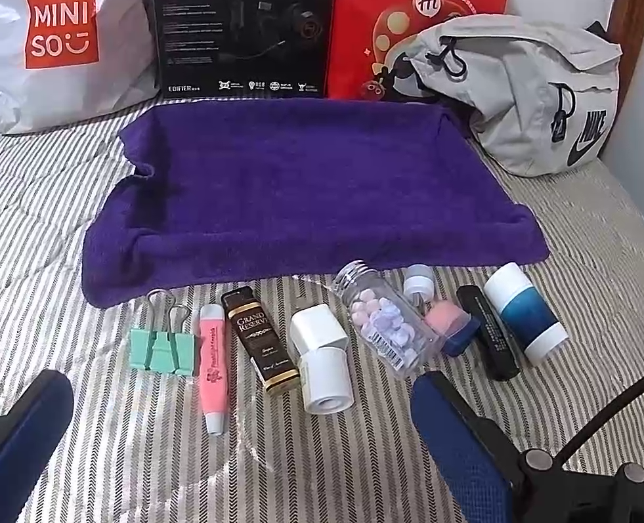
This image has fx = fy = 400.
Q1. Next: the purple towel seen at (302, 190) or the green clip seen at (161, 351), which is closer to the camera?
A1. The green clip

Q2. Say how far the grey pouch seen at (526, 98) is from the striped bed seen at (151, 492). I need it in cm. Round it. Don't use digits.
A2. Forty-eight centimetres

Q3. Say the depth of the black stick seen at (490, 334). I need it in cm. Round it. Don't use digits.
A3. Twenty-seven centimetres

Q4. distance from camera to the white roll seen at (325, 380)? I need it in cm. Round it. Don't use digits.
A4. Twenty-two centimetres

